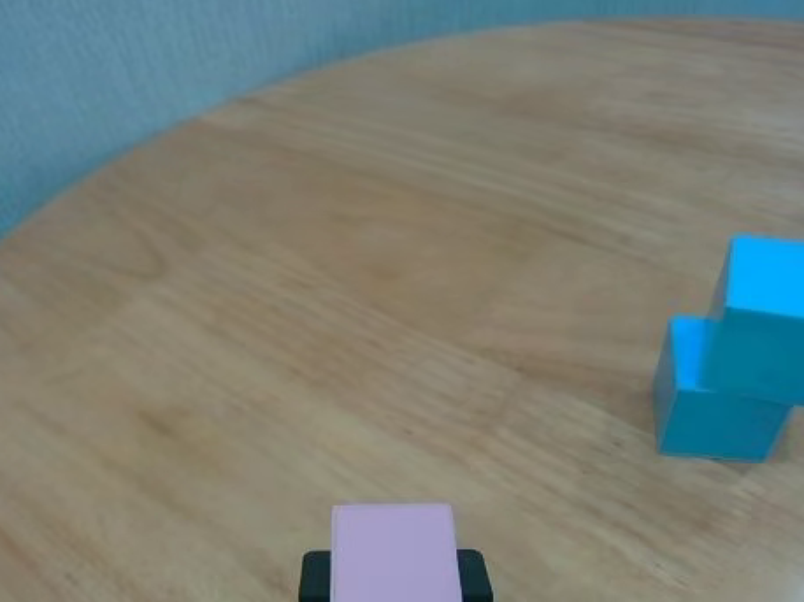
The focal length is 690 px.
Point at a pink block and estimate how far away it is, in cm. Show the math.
Position in the image: (395, 571)
Opposite edges: (332, 584), (459, 584)
Apparent span = 459 - 332 = 127 px
Real span ≈ 2.9 cm
Depth = focal length × real span / apparent span = 690 × 2.9 / 127 = 15.8 cm
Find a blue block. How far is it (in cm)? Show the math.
Position in the image: (789, 301)
Opposite edges: (777, 400), (799, 242)
Apparent span = √((799 - 777)² + (400 - 242)²) = 160 px
Real span ≈ 4.1 cm
Depth = focal length × real span / apparent span = 690 × 4.1 / 160 = 17.7 cm
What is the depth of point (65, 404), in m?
0.264
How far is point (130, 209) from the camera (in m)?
0.354
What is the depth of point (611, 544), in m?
0.194
